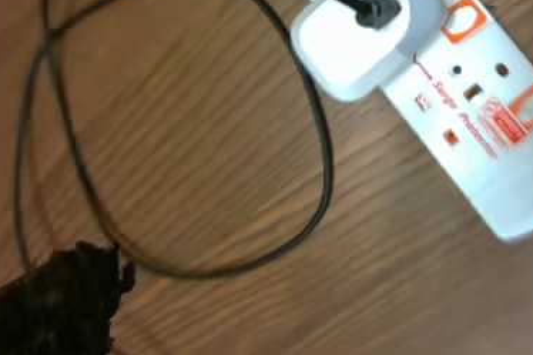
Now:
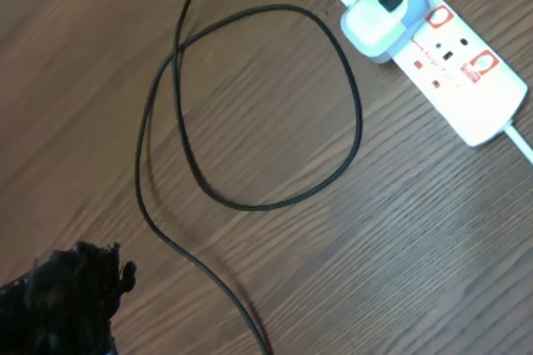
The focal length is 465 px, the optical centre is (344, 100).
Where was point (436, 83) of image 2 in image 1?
[451, 136]
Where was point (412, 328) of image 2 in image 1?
out of view
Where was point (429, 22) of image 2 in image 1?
[444, 31]
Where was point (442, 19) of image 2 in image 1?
[466, 26]
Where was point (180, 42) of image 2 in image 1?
[52, 24]
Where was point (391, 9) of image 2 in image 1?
[380, 26]
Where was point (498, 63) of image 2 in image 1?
out of view
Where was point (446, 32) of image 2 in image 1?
[472, 49]
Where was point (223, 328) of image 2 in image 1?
out of view
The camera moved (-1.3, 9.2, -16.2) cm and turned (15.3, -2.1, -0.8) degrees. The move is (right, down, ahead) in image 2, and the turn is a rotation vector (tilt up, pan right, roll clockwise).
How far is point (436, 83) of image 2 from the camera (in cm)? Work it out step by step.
In image 1: (451, 136)
Lens distortion: small
With the camera's turn undone = (451, 136) rotated by (-15.3, 2.1, 0.8) degrees = (475, 270)
Shift in y = 270 − 83 = 187 px
Pixels from centre = 270 − 100 = 170 px
Depth = (focal length × move down − pixels from centre × move ahead) ÷ shift = (465 × 9.2 − 170 × (-16.2)) ÷ 187 = (4278 − (-2754)) ÷ 187 = 7032 ÷ 187 = 37.6 cm
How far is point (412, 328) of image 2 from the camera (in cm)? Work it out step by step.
In image 1: out of view, so can't triangulate
Depth ≈ 37.5 cm
